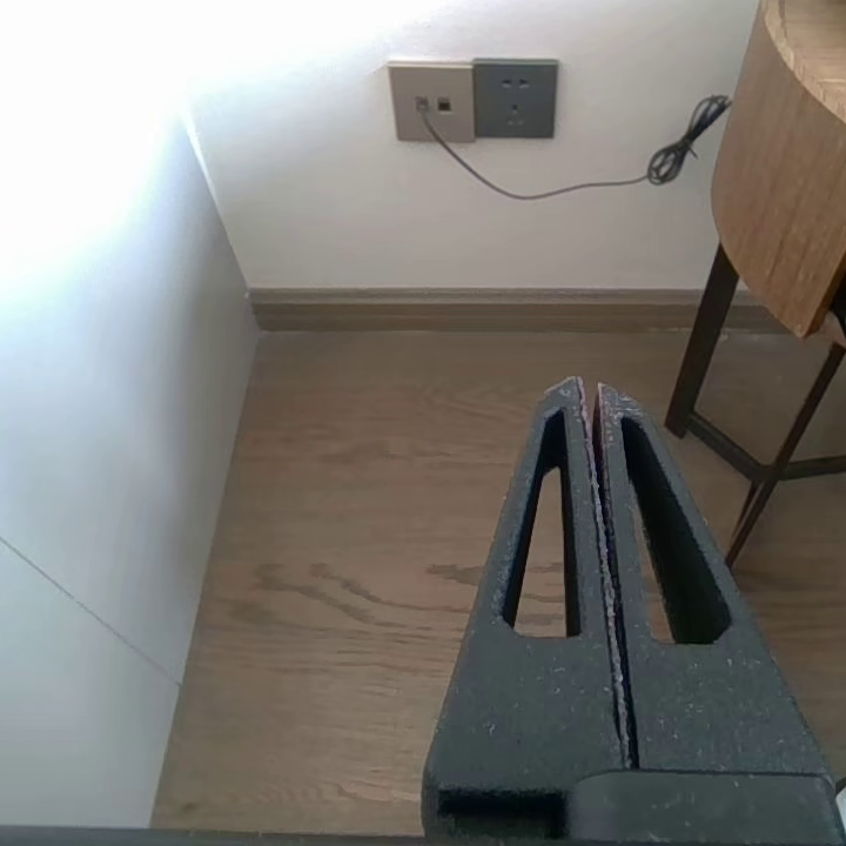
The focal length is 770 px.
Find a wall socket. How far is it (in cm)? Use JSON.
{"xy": [434, 84], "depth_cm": 79.3}
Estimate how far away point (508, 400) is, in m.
1.041
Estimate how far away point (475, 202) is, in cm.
93.2
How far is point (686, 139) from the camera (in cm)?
85.9
